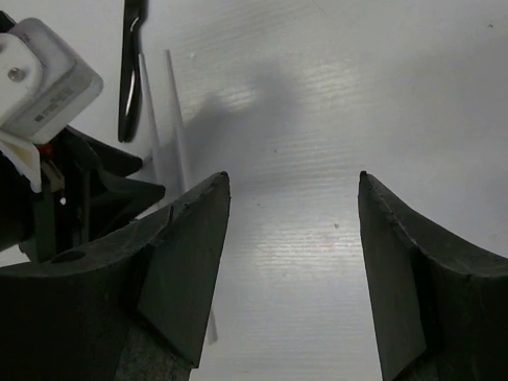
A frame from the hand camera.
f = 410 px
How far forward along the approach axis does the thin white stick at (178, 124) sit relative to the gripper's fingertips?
5.1 inches.
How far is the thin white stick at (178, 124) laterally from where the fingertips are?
3.8 inches to the left.
